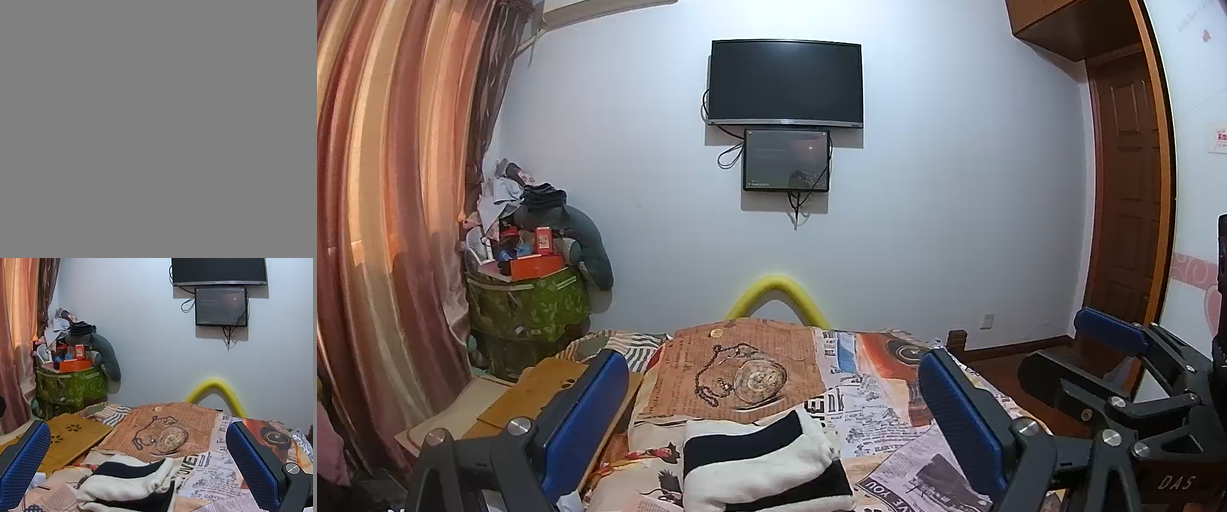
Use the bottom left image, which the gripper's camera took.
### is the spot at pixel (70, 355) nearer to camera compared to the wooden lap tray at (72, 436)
No.

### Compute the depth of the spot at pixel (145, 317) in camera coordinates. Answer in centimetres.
Close to 173.1 cm.

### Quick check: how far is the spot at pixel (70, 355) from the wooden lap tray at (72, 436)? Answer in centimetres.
102.6 cm or so.

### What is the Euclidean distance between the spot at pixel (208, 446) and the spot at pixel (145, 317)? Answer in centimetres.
Close to 130.1 cm.

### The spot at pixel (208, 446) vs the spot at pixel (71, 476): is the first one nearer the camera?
No.

